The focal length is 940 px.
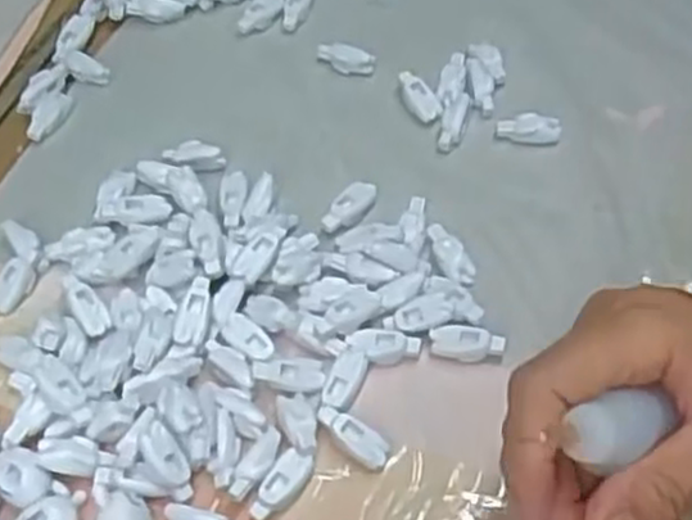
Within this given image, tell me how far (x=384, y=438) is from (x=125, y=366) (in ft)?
0.330

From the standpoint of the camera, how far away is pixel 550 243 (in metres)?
0.398

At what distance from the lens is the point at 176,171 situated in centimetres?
41.6

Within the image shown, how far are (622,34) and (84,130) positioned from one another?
0.267 m

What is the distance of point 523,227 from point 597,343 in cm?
13.8

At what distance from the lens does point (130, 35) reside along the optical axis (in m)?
0.476

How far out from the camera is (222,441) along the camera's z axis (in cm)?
34.7

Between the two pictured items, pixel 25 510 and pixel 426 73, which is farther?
pixel 426 73

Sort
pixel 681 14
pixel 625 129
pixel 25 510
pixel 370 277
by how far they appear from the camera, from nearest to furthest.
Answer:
1. pixel 25 510
2. pixel 370 277
3. pixel 625 129
4. pixel 681 14

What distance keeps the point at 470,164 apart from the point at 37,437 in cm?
21.2

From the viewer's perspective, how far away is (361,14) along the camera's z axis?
476mm

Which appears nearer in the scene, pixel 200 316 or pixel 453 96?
pixel 200 316

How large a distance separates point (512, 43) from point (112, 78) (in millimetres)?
196

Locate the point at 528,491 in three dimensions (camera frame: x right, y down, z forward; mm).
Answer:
(53, 67, 273)

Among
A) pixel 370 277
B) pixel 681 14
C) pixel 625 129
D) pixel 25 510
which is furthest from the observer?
pixel 681 14

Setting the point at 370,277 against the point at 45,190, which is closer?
the point at 370,277

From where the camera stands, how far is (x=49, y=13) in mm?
472

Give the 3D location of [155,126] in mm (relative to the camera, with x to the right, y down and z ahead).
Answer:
(-91, -64, 450)

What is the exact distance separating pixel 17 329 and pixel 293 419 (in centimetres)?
12.8

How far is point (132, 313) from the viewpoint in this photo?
14.95 inches

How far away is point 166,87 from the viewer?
457 mm

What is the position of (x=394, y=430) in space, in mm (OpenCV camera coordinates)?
(18, 64, 356)

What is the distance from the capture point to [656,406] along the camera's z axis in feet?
0.905
